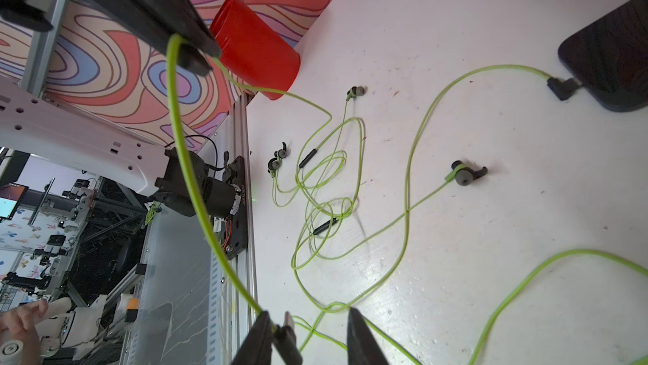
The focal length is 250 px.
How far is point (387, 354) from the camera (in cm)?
22.6
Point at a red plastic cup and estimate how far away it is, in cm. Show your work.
Pixel: (258, 56)
Edges: (232, 71), (271, 28)
Apparent size = √((271 - 232)² + (71 - 28)²) = 58 px
Real size ≈ 10.3 cm
Depth = focal length · real size / apparent size = 250 · 10.3 / 58 = 44.4 cm
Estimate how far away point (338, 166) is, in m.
0.345
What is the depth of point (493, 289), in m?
0.189
